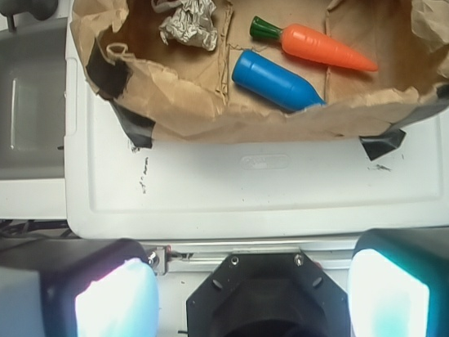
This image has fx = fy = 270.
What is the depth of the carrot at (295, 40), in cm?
25.6
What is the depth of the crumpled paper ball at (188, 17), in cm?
25.6
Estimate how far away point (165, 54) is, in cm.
27.1
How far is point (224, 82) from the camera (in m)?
0.263
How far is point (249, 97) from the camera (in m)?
0.267
